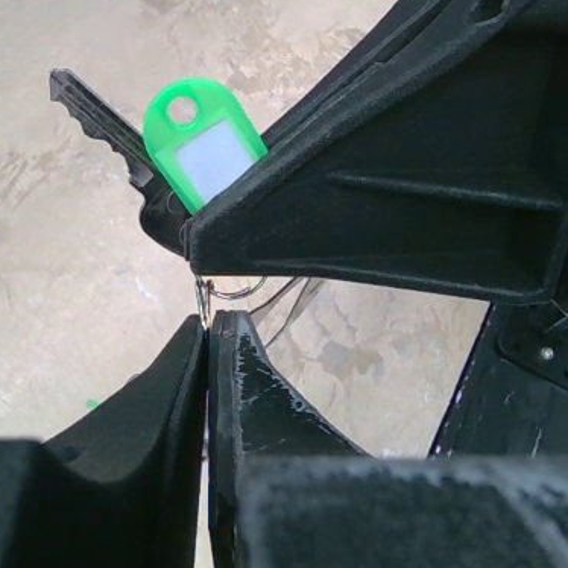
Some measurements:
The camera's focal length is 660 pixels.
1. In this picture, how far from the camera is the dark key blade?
around 141mm
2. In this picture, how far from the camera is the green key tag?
around 141mm
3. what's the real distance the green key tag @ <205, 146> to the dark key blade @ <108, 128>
around 21mm
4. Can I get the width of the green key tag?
around 22mm
